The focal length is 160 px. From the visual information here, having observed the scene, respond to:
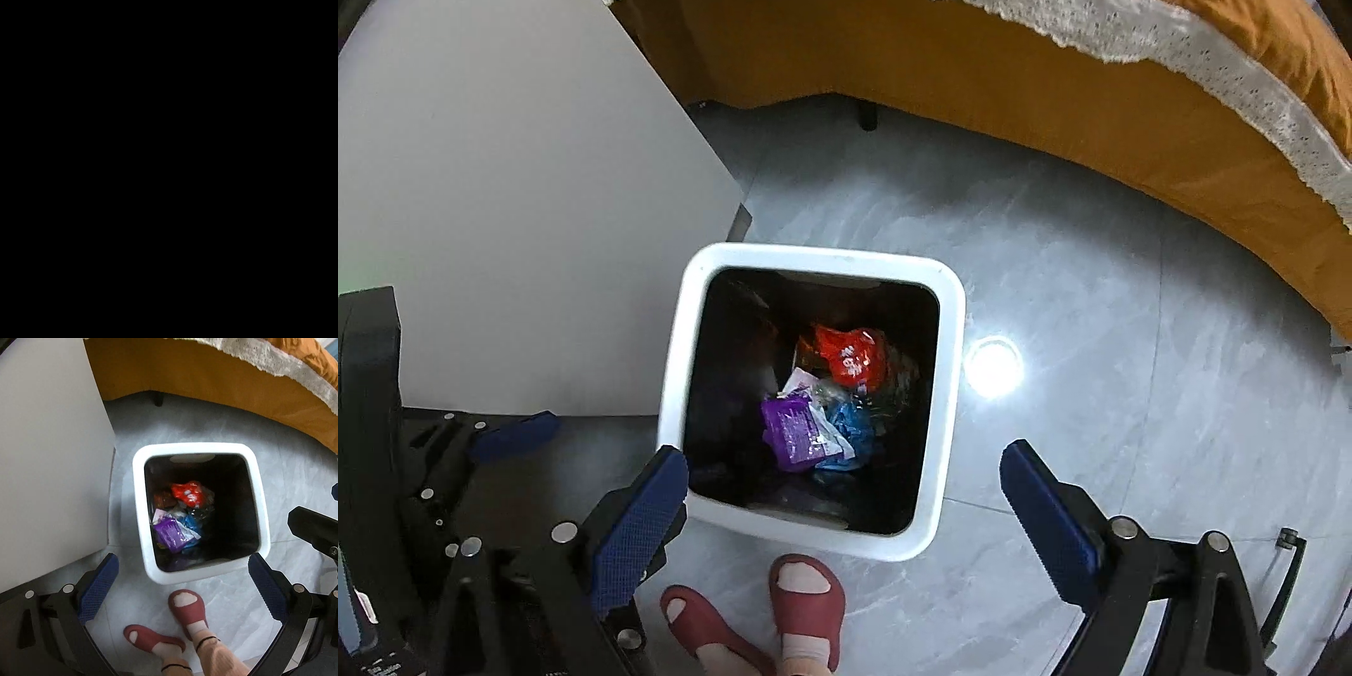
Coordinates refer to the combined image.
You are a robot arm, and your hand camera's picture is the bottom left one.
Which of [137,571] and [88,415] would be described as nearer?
[88,415]

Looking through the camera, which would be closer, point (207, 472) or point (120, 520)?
point (207, 472)

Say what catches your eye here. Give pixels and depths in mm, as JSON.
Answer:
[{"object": "white square trash bin", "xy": [262, 504], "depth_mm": 239}]

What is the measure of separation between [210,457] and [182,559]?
0.209 meters

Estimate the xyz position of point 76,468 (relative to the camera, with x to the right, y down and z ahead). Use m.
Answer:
(-0.156, -0.065, 0.230)

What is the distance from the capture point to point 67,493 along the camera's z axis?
210 mm

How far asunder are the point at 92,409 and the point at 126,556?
0.432 meters

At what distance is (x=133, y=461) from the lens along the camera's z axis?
0.743 feet

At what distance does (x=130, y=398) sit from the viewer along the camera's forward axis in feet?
1.859

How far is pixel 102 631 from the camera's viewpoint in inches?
17.61

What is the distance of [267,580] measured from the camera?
7.3 cm

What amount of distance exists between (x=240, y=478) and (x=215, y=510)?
0.561 feet

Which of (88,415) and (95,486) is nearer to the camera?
(88,415)

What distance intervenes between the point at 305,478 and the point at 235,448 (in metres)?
0.688

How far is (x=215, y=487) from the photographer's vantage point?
416 millimetres

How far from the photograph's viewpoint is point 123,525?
19.98 inches

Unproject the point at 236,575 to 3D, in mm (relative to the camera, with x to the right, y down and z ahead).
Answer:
(246, 253, 514)

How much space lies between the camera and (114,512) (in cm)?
51.1
